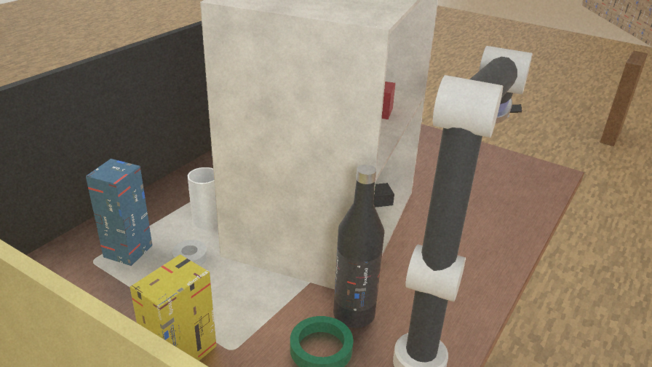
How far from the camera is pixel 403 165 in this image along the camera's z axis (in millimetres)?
1349

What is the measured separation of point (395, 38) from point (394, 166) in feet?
0.993

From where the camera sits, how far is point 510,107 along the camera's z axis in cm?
102.1

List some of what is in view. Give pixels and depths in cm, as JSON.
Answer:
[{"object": "bottle", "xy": [359, 255], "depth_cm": 92.8}, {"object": "box", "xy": [177, 306], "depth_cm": 84.7}, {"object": "mug", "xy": [202, 197], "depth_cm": 119.7}]

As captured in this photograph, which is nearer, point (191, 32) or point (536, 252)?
point (536, 252)

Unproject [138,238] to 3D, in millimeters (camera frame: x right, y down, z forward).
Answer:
(-366, 107, 1132)

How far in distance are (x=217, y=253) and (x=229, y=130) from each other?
0.296 meters

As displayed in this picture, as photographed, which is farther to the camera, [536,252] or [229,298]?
[536,252]

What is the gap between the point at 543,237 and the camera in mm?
1260

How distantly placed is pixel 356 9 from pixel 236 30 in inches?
7.44

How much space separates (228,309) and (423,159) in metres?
0.714

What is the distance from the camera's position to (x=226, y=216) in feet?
3.616

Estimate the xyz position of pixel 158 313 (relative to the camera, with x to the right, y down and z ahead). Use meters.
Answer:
(-0.238, 0.185, 0.825)

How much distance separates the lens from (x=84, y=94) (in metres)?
1.308

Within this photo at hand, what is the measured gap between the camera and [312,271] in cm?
109.4

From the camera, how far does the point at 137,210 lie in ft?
3.632

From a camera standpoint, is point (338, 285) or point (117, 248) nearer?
point (338, 285)

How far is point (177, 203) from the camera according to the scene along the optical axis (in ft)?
4.320
